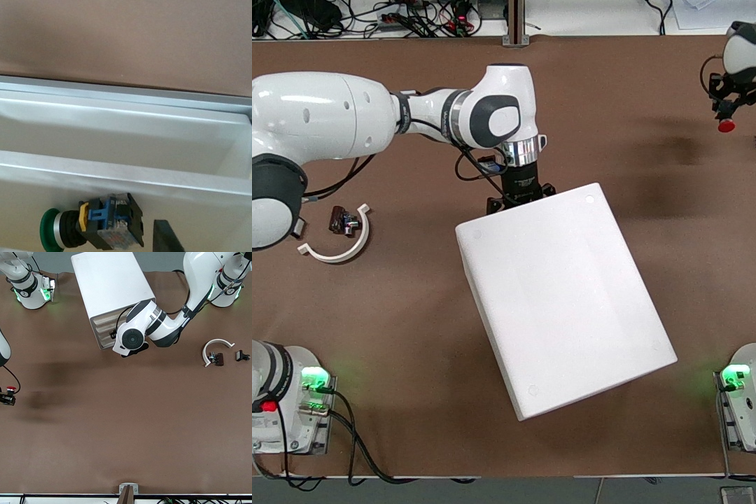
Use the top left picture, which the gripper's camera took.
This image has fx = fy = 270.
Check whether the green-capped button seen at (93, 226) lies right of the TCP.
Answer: Yes.
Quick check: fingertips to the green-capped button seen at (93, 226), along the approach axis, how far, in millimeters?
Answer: Approximately 33 millimeters.
